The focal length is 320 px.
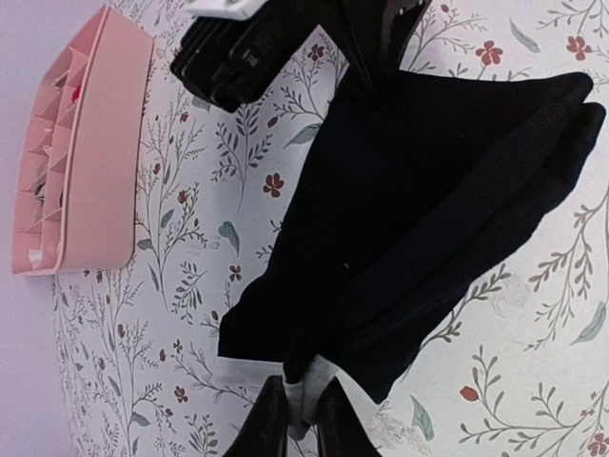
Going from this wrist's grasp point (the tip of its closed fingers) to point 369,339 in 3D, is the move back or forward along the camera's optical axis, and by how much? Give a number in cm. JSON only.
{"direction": "forward", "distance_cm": 7.4}

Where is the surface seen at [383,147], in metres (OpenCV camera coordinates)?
(0.047, -0.044, 0.178)

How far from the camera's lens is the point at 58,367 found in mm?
386

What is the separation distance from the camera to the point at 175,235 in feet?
0.86

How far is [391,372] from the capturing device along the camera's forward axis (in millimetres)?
167

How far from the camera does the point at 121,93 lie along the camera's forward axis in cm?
28.4

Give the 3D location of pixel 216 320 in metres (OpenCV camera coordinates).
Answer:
(-0.064, 0.073, 0.232)

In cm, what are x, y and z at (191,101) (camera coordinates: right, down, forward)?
(-10.3, -11.4, 27.7)

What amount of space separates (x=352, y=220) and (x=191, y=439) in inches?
9.36

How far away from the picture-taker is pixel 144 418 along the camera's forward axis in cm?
26.9

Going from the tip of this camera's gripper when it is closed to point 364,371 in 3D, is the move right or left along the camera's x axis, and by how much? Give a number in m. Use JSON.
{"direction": "right", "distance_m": 0.036}

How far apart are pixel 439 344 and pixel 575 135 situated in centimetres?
13.6

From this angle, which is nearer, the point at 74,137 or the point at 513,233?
the point at 513,233

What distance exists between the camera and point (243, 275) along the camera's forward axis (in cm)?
22.5

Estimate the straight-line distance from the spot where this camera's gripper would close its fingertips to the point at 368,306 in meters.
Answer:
0.09

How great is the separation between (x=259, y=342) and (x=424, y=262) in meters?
0.12

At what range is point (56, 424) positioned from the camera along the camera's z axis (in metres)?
0.35

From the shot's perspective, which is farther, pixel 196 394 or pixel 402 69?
pixel 196 394

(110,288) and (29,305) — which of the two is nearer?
(110,288)

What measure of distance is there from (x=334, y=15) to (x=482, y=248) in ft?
0.45

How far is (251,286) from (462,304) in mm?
136

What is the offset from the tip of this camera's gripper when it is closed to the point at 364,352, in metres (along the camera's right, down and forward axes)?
(0.035, 0.020, 0.076)

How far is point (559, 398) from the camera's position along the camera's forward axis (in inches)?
4.70

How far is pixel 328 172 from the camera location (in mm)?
193

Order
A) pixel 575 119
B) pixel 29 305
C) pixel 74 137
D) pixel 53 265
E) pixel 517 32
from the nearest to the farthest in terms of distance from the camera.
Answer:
pixel 575 119 → pixel 517 32 → pixel 74 137 → pixel 53 265 → pixel 29 305

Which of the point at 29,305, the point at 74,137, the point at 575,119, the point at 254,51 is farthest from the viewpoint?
the point at 29,305

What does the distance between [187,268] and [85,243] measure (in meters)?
0.10
